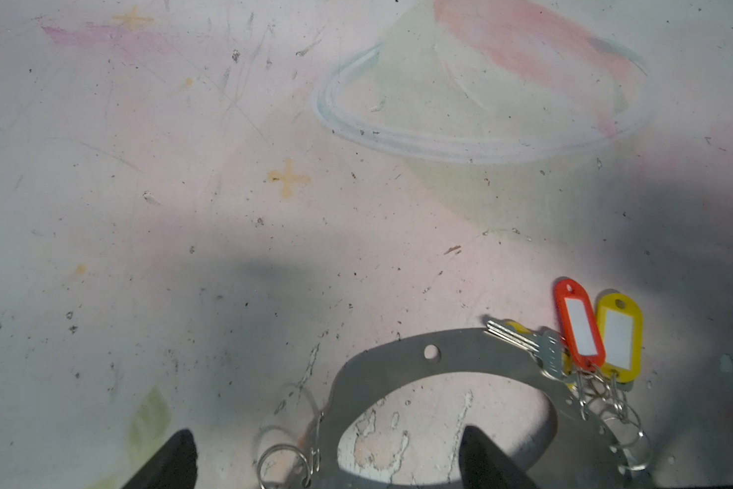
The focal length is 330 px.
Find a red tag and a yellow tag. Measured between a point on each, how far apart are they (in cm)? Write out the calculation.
Red tag: at (573, 303), depth ≈ 19.4 cm
Yellow tag: at (619, 316), depth ≈ 19.8 cm
Gap in the image plane ≈ 3.1 cm
Depth gap = 19.8 - 19.4 = 0.4 cm
Straight-line distance = √(gap in the image plane² + depth gap²) = √(3.1² + 0.4²) = 3.1 cm
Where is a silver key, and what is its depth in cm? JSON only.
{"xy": [543, 345], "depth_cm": 18.7}
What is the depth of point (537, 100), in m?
0.238
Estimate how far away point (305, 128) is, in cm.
20.3
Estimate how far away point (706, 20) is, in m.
0.294
